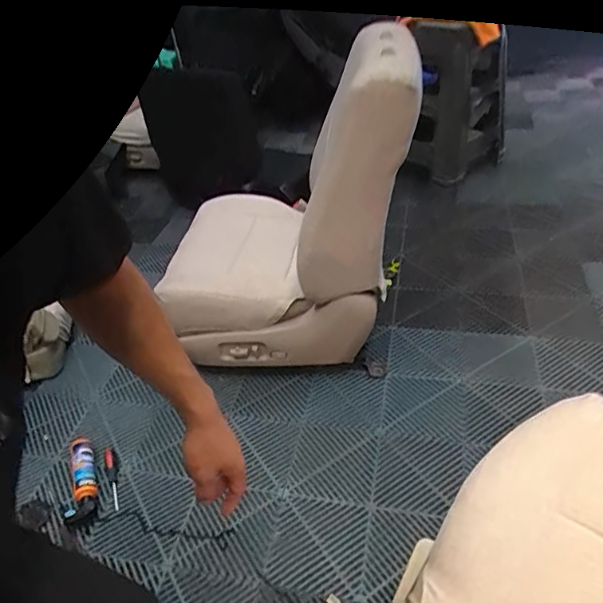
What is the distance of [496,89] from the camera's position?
2.248 m

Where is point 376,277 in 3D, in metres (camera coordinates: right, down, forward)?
(0.181, -0.059, 1.238)

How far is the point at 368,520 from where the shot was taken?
3.581 ft

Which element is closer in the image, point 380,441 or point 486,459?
point 486,459

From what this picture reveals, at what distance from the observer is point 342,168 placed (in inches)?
43.33

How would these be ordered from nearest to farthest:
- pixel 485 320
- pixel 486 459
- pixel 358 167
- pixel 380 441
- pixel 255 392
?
pixel 486 459 < pixel 358 167 < pixel 380 441 < pixel 255 392 < pixel 485 320

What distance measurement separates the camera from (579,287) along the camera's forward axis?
1718 mm

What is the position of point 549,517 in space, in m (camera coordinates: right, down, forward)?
(0.348, 0.303, 0.723)

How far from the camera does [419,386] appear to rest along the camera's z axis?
1.391m

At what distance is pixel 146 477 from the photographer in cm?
121.4

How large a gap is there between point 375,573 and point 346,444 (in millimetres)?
300

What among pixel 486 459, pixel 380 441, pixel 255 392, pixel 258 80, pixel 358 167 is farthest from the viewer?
pixel 258 80

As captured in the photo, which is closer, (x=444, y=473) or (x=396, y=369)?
(x=444, y=473)

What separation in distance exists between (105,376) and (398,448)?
81.8 cm

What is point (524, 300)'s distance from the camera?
1638mm

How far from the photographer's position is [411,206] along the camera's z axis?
1.953 m

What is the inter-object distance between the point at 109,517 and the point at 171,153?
1.540 metres

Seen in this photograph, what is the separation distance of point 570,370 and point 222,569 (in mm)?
1006

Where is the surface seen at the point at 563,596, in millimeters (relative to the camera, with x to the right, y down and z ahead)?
(350, 394, 687)

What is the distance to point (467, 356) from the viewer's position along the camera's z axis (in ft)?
4.596

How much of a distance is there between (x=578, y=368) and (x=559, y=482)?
734 millimetres

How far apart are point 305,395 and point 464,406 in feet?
1.348

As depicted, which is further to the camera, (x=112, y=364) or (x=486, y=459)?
(x=112, y=364)
